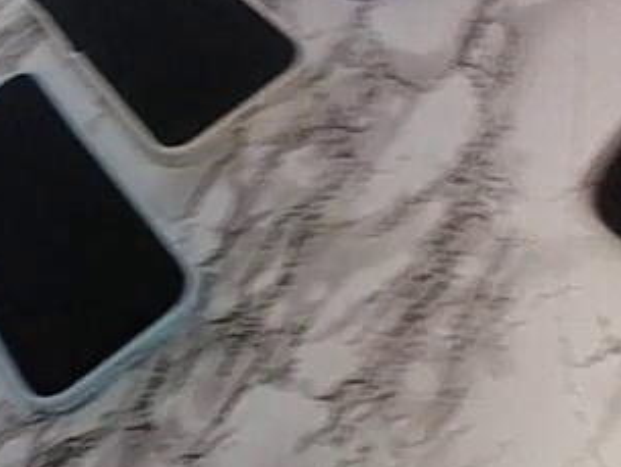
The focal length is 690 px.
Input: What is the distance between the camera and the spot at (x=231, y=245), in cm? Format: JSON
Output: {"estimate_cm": 24.6}
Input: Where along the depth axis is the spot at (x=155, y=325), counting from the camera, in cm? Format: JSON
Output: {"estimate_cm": 22.4}
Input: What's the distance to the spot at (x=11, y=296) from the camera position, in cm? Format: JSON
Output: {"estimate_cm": 23.5}
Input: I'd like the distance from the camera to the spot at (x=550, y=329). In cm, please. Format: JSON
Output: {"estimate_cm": 21.5}
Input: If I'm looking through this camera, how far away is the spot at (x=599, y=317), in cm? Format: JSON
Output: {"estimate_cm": 21.4}
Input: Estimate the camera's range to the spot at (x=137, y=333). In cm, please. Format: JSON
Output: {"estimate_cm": 22.4}
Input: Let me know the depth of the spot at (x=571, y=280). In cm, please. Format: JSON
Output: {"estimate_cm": 22.2}
